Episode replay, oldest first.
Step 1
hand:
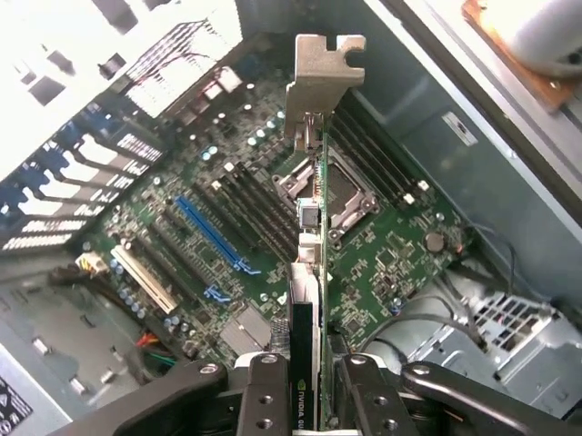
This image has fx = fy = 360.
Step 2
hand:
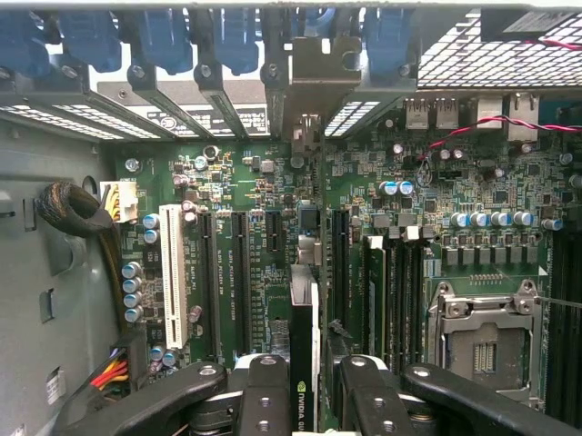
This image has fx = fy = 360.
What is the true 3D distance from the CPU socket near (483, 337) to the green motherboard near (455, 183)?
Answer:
Approximately 102 mm
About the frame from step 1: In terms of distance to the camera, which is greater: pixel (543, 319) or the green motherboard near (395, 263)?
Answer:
The green motherboard near (395, 263)
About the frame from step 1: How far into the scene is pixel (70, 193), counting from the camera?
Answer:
Approximately 292 mm
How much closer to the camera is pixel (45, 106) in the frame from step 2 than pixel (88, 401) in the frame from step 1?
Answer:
128 mm
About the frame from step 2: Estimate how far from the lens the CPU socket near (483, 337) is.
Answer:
Approximately 231 mm
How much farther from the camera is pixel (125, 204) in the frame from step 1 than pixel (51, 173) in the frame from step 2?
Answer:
207 mm
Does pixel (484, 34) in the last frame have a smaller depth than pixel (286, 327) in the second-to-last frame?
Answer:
Yes
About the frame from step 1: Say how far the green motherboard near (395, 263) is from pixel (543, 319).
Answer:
Approximately 136 mm
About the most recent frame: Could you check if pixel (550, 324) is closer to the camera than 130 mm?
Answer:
No
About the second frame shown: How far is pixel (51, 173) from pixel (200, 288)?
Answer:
Approximately 103 mm
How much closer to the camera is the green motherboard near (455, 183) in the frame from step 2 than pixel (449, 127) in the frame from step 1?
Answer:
55 mm
